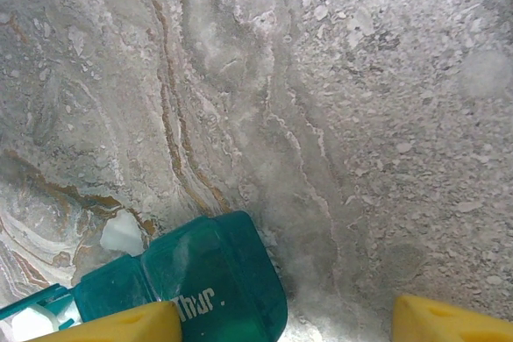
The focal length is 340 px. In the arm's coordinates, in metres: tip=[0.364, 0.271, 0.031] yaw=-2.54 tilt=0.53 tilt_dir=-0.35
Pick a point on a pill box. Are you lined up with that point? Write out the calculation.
Pill box: at (215, 285)
Going straight down, the gripper lands at: (285, 315)
Offset right in the picture: about -0.016 m
Offset up in the picture: about 0.011 m
Picture right, in the arm's axes = (cos(yaw), sin(yaw)) = (cos(-2.54), sin(-2.54)) = (-0.824, -0.566)
Picture up, in the arm's axes = (-sin(yaw), cos(yaw)) = (0.566, -0.824)
Move = offset right * picture right + offset up * picture up = -0.016 * (-0.824, -0.566) + 0.011 * (0.566, -0.824) = (0.019, 0.000) m
New position = tip + move = (0.364, 0.271) + (0.019, 0.000) = (0.383, 0.271) m
Distance to move = sqrt(0.019^2 + 0.000^2) = 0.019 m
Lined up (within 0.02 m)? 0.019 < 0.02, so yes
